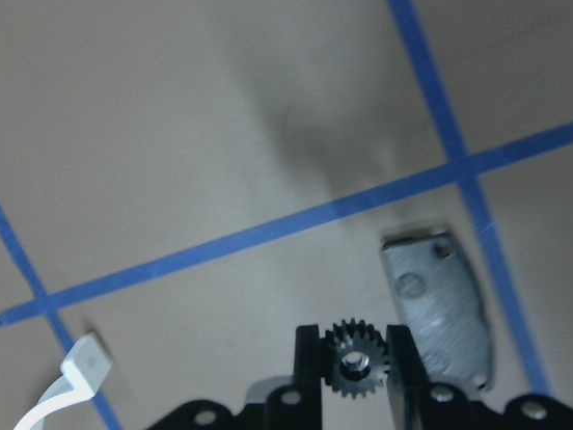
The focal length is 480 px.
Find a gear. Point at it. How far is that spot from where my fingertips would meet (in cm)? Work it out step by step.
Where the fingertips would meet: pixel (352, 355), depth ≈ 16.0 cm
Gear: pixel (357, 370), depth ≈ 13.5 cm
Ahead = object depth − fingertip depth = 13.5 − 16.0 = -2.5 cm
Right of the fingertips ≈ -0.1 cm
Down from the fingertips ≈ -0.5 cm
Total distance = √(ahead² + right² + down²) = √((-2.5)² + (-0.1)² + (-0.5)²) = 2.6 cm
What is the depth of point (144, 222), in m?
0.254
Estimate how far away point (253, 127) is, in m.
0.235
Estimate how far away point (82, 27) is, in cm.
23.3
